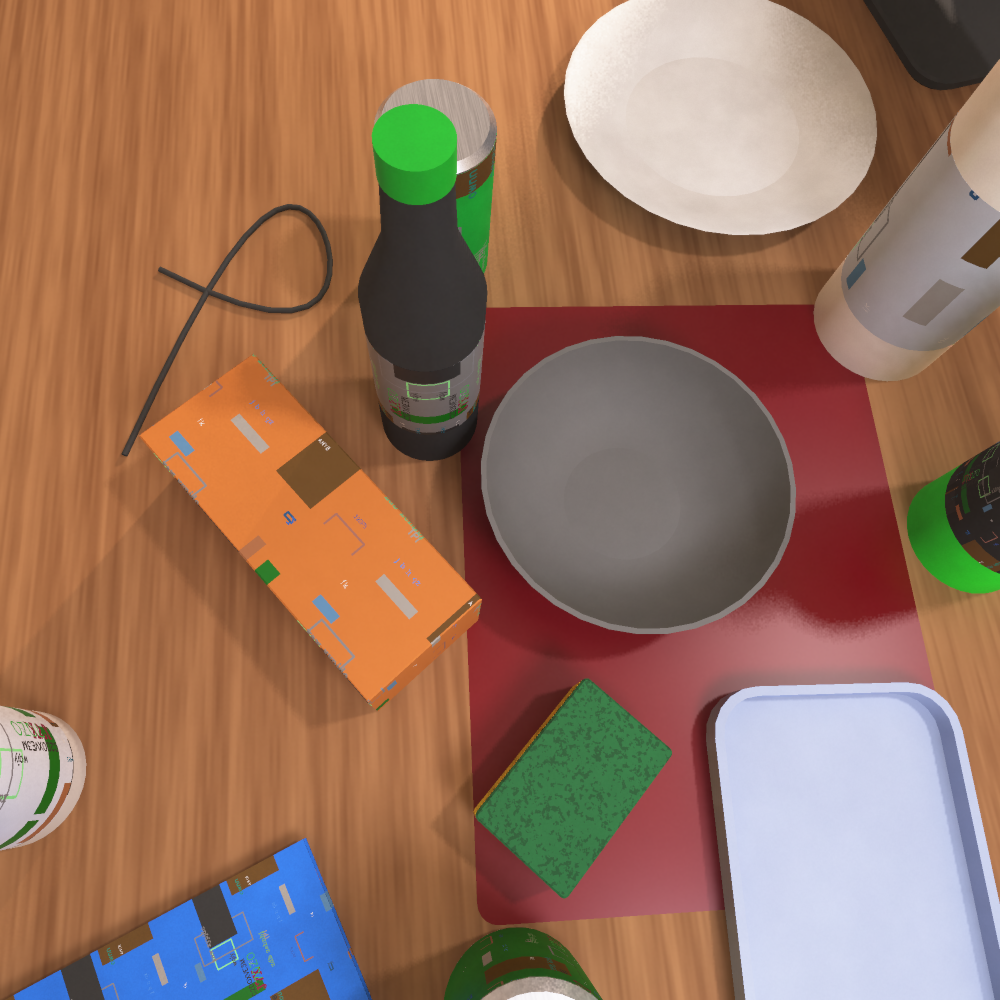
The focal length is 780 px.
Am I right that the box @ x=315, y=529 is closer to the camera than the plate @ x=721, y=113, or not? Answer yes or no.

yes

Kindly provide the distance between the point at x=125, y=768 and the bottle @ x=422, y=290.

approximately 29.8 centimetres

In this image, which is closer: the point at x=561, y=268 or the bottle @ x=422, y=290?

the bottle @ x=422, y=290

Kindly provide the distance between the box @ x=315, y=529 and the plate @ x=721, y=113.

approximately 44.1 centimetres

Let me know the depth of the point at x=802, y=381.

approximately 51.8 centimetres

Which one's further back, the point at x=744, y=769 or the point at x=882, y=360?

the point at x=882, y=360

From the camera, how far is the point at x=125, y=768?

approximately 41.6 centimetres

